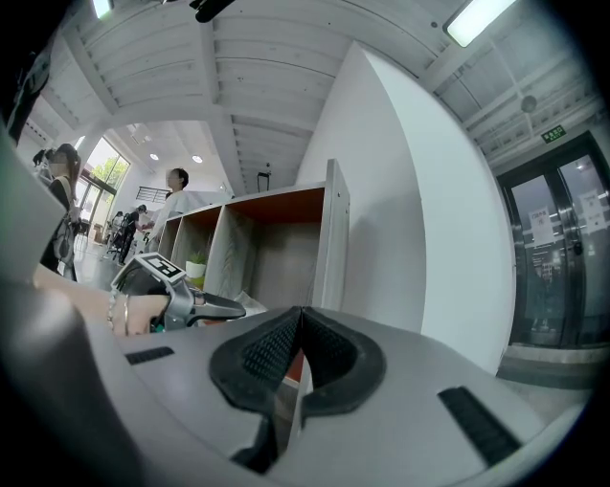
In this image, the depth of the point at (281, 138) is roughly 1.8 m.
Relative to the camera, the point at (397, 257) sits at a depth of 0.2 m.
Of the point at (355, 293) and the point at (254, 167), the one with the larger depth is the point at (254, 167).
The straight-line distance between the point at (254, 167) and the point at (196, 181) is 3.9 m.
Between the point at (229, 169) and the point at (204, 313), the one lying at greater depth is the point at (229, 169).
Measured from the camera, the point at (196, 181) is 4.5 m away.
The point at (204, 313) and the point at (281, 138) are 2.3 m apart.
